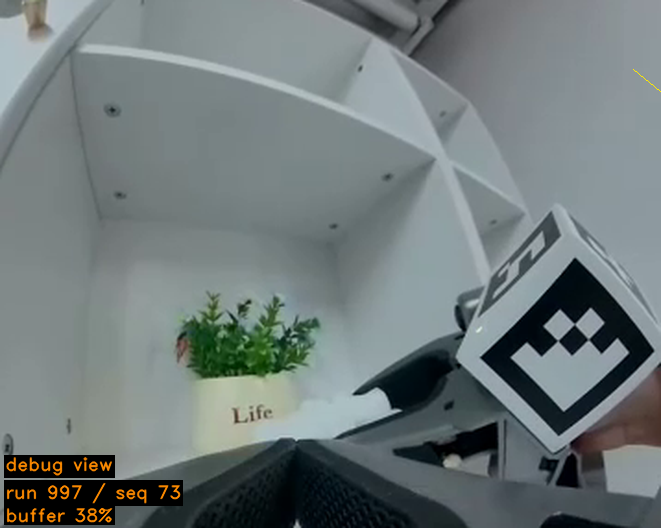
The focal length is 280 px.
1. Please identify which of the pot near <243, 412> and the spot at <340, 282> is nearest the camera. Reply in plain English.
Looks like the pot near <243, 412>.
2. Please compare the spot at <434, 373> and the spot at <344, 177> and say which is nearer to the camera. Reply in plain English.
Looks like the spot at <434, 373>.
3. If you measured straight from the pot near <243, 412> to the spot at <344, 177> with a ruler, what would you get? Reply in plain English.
Just about 29.3 centimetres.
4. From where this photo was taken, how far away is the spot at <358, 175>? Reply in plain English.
About 35.3 centimetres from the camera.
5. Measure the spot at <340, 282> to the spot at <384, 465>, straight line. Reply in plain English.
I'd say 41.0 centimetres.
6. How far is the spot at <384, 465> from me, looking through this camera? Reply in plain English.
That's 7.6 centimetres.
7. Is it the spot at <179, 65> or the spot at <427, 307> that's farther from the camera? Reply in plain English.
It's the spot at <427, 307>.
